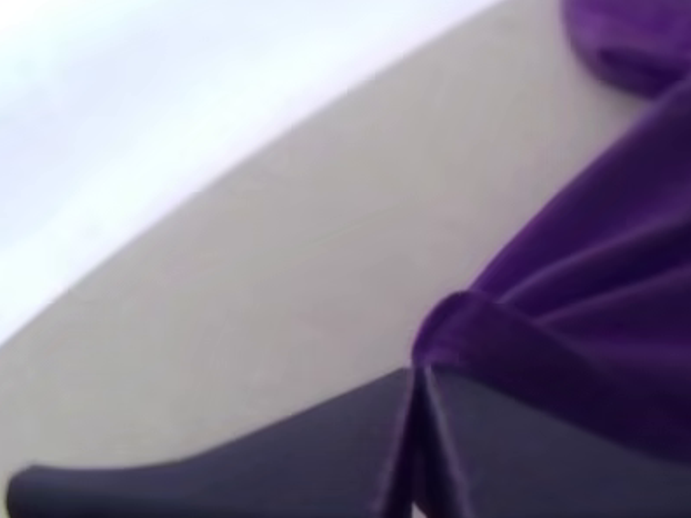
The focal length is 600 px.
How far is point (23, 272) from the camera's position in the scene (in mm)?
491

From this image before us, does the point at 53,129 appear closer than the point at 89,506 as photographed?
No

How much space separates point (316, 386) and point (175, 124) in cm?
31.8

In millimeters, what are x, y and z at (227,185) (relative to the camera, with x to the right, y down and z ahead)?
(-86, -52, 430)

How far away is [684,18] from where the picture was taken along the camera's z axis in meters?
0.48

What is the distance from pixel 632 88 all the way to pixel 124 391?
458mm

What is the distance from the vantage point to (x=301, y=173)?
43.2 cm

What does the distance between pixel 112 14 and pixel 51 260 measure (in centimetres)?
22.6

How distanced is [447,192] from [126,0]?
296 millimetres

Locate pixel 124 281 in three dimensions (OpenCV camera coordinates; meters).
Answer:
(-0.147, 0.016, 0.383)

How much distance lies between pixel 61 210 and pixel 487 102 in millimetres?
380

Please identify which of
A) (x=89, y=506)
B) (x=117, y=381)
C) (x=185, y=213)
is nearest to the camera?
(x=89, y=506)

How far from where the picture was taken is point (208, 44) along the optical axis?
514 mm

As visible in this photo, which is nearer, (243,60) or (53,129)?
(53,129)

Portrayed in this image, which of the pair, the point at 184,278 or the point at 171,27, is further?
the point at 171,27

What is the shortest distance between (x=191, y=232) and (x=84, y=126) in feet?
0.53

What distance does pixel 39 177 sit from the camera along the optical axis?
1.504ft

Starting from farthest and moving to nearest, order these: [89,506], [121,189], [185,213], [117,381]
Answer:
[121,189] → [185,213] → [117,381] → [89,506]

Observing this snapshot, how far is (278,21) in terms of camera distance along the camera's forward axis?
0.56 metres

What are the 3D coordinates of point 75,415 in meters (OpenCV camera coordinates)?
(-0.161, 0.093, 0.324)

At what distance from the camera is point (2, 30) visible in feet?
1.20

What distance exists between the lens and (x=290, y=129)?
1.521 ft

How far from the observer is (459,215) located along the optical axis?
396 mm
